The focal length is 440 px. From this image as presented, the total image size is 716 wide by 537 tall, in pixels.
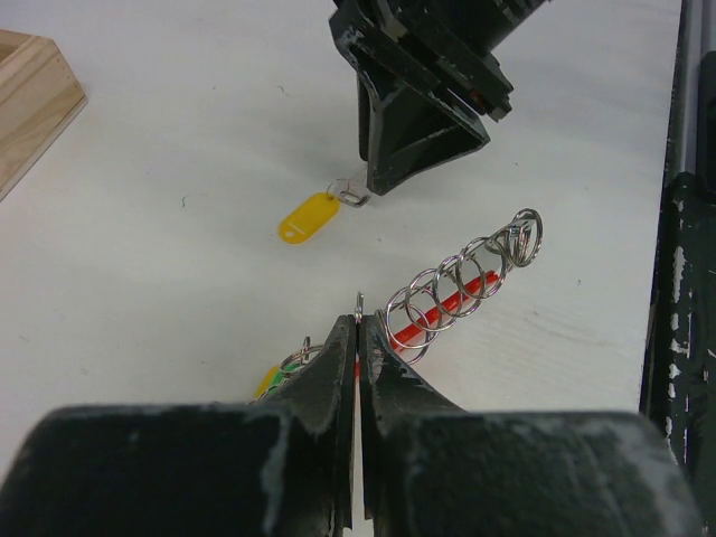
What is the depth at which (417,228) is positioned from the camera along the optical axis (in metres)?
0.292

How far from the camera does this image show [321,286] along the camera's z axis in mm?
266

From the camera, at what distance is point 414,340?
0.792 feet

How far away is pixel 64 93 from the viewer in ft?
1.069

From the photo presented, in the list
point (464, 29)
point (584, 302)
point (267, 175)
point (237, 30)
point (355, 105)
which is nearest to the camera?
point (464, 29)

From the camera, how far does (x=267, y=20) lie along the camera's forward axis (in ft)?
1.399

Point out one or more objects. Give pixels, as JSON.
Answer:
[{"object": "keyring", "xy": [448, 289]}, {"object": "green-tagged key", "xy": [293, 365]}]

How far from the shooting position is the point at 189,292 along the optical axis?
0.260m

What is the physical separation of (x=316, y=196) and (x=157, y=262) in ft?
0.364

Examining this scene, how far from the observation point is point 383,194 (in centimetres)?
27.8

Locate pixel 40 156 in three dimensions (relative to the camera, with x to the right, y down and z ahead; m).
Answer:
(-0.238, -0.082, 0.317)

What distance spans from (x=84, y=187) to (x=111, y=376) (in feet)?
0.481

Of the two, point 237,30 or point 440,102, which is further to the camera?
point 237,30

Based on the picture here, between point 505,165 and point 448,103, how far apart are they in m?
0.137

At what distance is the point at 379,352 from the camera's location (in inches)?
4.17

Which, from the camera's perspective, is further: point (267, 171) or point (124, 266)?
point (267, 171)

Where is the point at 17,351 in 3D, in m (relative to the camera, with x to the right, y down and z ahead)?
(-0.191, 0.046, 0.237)

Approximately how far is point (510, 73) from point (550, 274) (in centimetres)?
21.5
